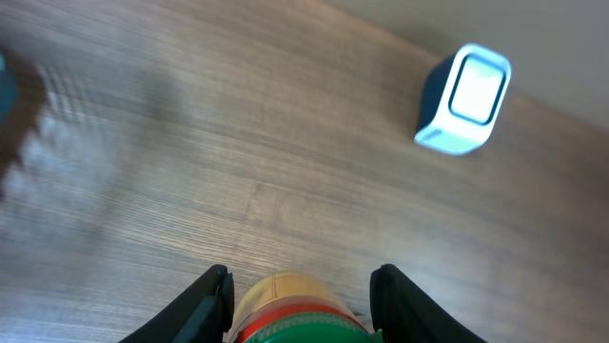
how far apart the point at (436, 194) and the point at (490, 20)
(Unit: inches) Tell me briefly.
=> approx 9.7 inches
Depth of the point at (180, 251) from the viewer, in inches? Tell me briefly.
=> Roughly 13.5 inches.
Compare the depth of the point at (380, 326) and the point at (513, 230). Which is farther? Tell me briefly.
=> The point at (513, 230) is farther.
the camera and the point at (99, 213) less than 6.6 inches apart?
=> No.
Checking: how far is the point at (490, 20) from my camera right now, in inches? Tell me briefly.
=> Around 16.2 inches.
